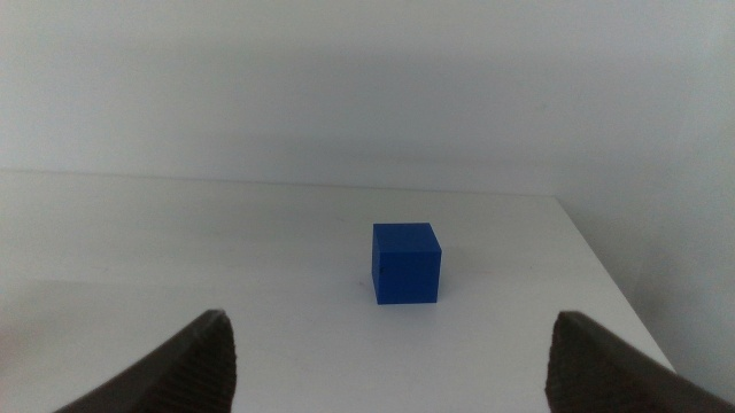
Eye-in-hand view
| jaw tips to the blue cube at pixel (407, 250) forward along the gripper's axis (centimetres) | 27 |
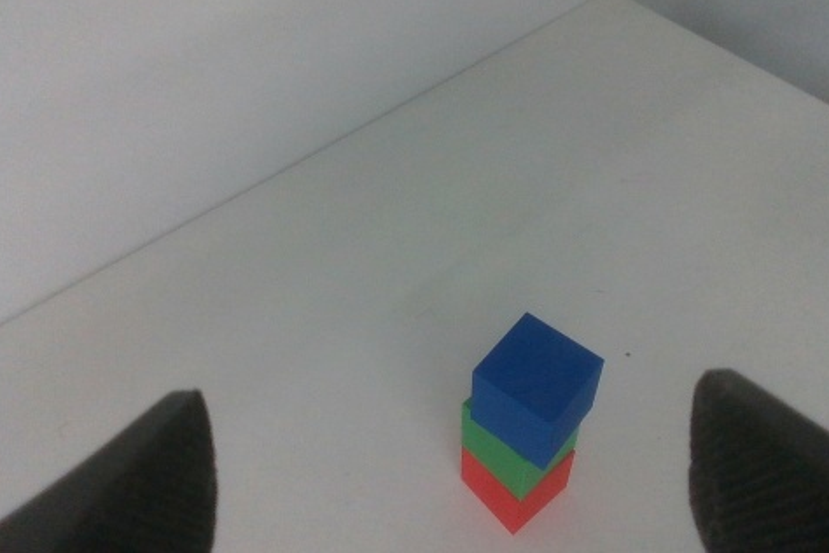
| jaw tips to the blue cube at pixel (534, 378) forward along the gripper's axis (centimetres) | 24 |
